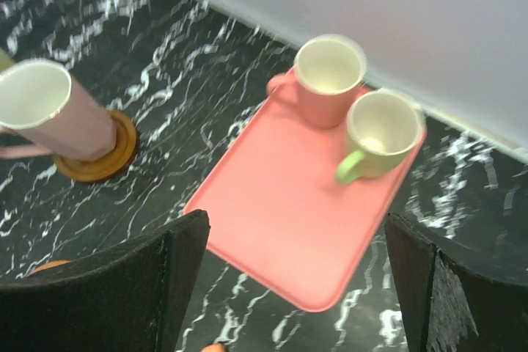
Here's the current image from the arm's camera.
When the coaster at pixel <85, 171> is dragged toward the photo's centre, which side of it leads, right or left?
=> right
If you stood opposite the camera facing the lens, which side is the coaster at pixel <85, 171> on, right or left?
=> right
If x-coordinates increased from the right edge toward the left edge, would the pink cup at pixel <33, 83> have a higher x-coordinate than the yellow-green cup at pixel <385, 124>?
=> yes
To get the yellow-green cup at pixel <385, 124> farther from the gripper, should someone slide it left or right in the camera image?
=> right
